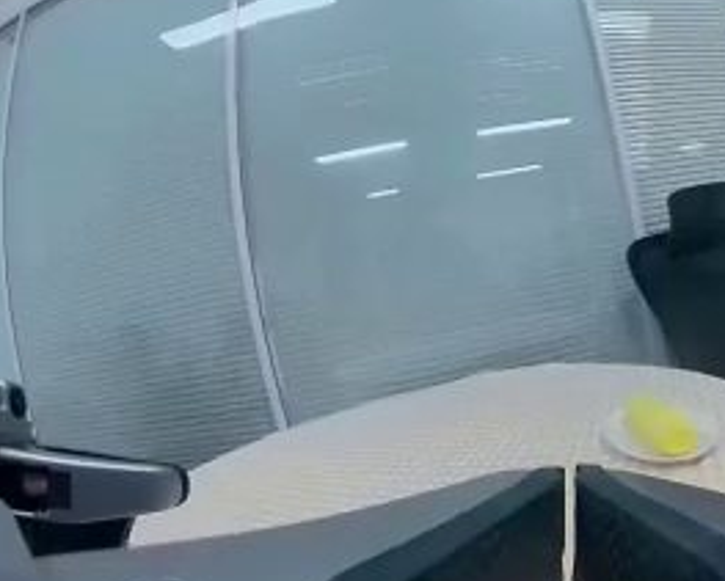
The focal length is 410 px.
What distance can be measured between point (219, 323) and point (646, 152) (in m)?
1.307

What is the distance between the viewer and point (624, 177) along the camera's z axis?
3.150 feet

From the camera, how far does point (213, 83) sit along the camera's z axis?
127.7cm

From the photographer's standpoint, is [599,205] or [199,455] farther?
[199,455]

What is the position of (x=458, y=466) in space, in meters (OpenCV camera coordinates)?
(0.114, 0.238, 0.542)

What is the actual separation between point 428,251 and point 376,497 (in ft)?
2.342

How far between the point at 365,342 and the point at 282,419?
0.326 meters

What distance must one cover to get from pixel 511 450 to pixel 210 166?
3.709 ft

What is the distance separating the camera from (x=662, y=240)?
2.741 ft

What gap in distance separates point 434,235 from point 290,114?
54.0cm

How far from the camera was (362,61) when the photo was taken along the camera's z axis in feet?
3.805

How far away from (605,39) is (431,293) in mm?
908

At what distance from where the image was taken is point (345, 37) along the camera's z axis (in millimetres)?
1173

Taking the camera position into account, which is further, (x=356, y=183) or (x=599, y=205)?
(x=356, y=183)

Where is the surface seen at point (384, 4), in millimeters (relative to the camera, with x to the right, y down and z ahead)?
(-3, -836, 1143)

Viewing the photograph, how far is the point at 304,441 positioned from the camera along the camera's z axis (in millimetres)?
849

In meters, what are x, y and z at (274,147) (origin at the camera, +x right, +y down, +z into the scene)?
(-0.263, -0.391, 1.231)

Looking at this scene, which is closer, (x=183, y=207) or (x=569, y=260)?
(x=569, y=260)

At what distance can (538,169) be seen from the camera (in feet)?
3.391

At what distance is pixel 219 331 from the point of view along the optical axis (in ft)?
4.211

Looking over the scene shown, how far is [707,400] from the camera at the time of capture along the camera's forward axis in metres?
0.430
